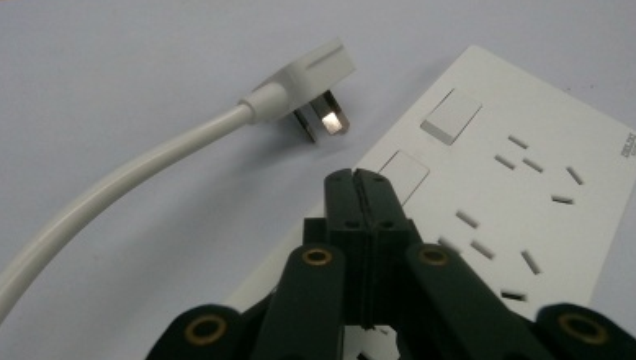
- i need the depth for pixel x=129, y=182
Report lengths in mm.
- 100 millimetres
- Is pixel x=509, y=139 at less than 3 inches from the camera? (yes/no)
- no
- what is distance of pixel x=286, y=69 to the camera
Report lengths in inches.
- 5.2 inches
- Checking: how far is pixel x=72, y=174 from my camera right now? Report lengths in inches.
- 5.7 inches
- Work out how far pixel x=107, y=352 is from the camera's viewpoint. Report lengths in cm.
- 11.4 centimetres
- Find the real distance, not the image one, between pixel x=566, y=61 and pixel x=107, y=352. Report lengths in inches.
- 10.3 inches
